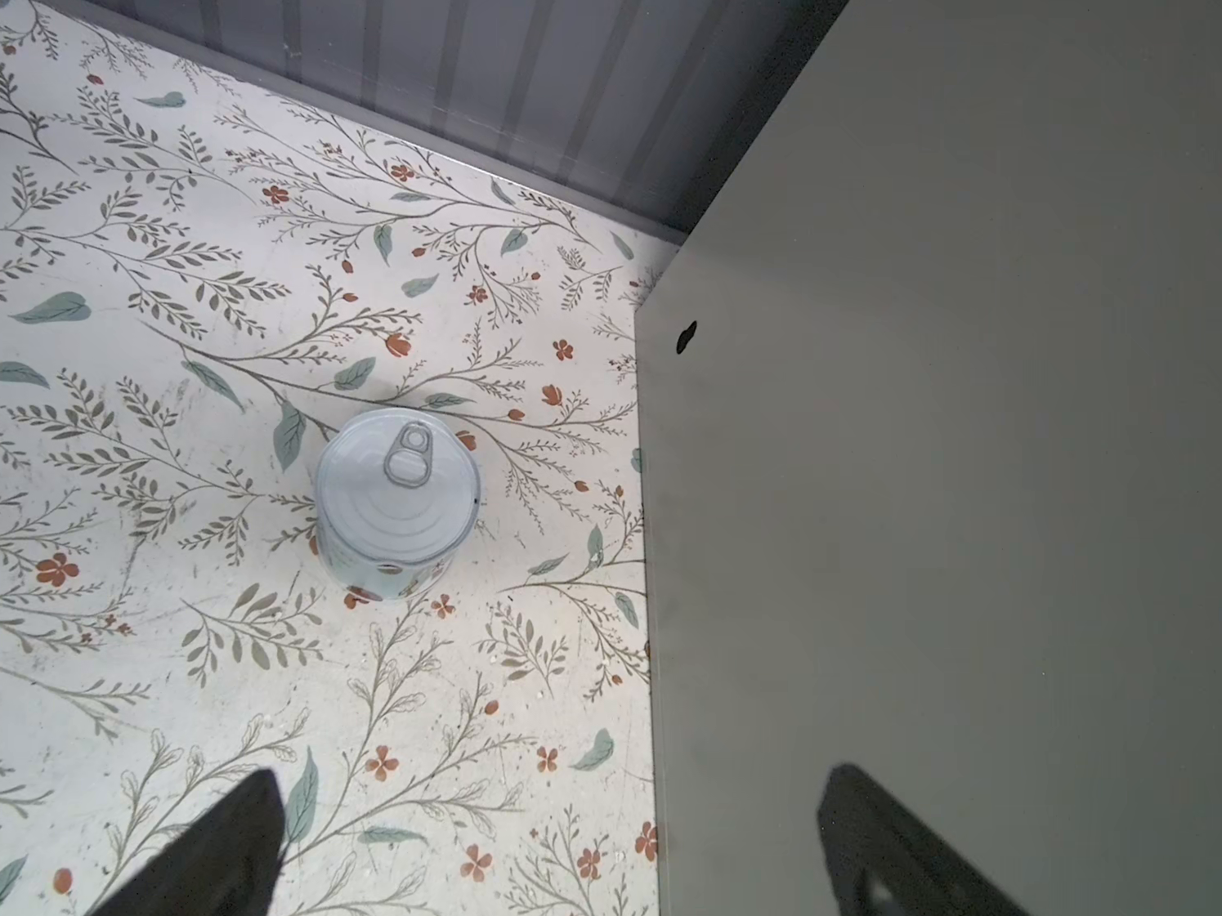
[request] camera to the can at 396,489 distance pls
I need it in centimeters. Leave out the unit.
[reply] 25.3
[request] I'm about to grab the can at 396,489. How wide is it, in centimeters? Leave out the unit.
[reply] 7.2
